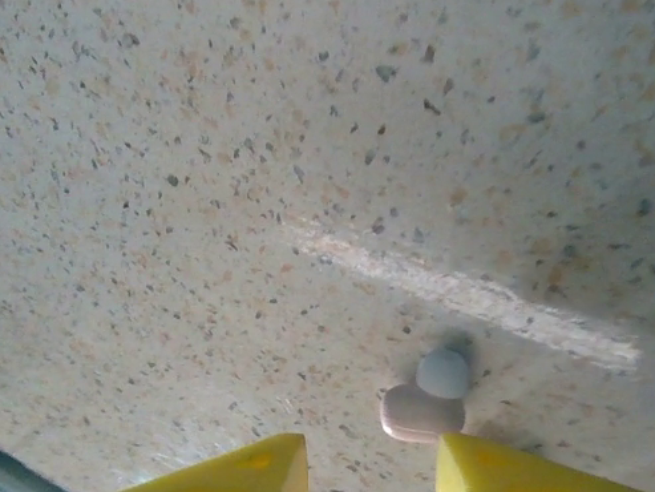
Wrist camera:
Is the spot at pixel column 258, row 325 less than 33 centimetres away from where the picture was taken? Return a boolean.
True

Give me the range from the camera to the spot at pixel column 239, row 342. (in cm)
Approximately 16.2 centimetres.

Please tell me the depth of the spot at pixel column 263, row 273 as seen from the camera. (in cm)
Approximately 14.6 centimetres.

Which is the far one, the spot at pixel column 601, row 176 or the spot at pixel column 384, row 176?
The spot at pixel column 384, row 176.

Tell me the depth offset from the spot at pixel column 569, row 487 to the spot at pixel column 205, row 218. (in cm)
Approximately 8.3 centimetres.

